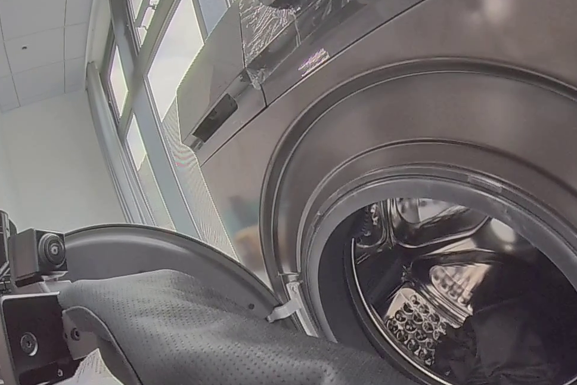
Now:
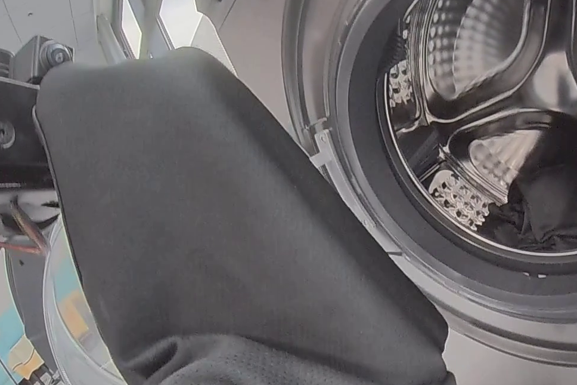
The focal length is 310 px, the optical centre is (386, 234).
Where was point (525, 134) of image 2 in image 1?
[482, 265]
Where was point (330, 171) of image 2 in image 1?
[300, 315]
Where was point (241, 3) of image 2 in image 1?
[224, 152]
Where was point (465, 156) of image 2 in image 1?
[426, 277]
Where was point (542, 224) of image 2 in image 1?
[490, 361]
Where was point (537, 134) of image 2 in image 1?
[492, 267]
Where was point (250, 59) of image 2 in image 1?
[229, 202]
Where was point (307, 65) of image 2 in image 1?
[283, 228]
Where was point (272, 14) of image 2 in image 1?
[252, 177]
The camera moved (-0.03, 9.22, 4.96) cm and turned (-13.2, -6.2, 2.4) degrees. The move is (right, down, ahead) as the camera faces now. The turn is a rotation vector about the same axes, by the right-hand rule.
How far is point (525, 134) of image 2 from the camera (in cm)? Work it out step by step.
Same point in image 1: (482, 265)
Lens distortion: too large to triangulate
Estimated depth ≈ 47.7 cm
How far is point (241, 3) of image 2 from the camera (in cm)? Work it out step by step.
Same point in image 1: (224, 152)
Lens distortion: too large to triangulate
Estimated depth ≈ 27.7 cm
